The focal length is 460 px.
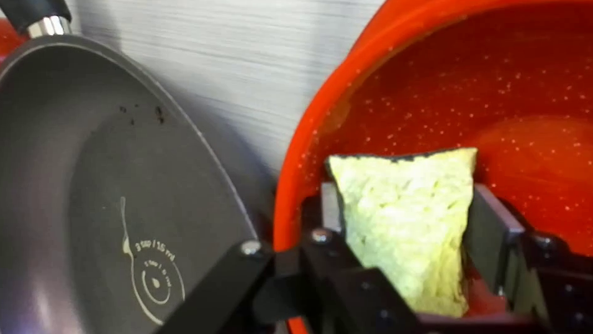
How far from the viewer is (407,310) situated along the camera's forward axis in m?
0.091

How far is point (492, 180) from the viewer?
17.3 cm

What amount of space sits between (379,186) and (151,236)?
21.2cm

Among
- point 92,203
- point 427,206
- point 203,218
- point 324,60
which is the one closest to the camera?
point 427,206

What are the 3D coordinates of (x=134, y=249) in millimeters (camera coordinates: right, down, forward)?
(-117, 60, 336)

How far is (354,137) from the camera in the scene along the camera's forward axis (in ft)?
0.560

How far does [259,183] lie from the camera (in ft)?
0.696

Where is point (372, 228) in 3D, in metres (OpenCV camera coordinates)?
(0.026, 0.021, 0.154)

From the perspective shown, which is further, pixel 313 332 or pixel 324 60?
pixel 324 60

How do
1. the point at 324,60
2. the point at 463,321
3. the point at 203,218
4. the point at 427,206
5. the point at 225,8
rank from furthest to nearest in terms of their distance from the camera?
1. the point at 203,218
2. the point at 225,8
3. the point at 324,60
4. the point at 427,206
5. the point at 463,321

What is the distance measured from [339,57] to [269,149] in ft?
0.207

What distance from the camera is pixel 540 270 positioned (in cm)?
10.4

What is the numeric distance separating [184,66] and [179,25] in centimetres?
2.3

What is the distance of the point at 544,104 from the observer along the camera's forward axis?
15.3cm

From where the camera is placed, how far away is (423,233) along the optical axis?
0.153m

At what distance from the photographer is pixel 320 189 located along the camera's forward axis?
175 mm

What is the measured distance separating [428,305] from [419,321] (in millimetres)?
68

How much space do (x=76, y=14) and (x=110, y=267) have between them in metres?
0.187

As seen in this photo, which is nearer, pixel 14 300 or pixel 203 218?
pixel 203 218

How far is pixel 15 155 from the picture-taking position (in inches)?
12.33

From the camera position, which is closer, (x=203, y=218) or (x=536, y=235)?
(x=536, y=235)

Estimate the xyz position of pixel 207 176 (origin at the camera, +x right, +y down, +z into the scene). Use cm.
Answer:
(-5.3, 0.6, 27.3)

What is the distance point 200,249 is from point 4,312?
17.9 centimetres
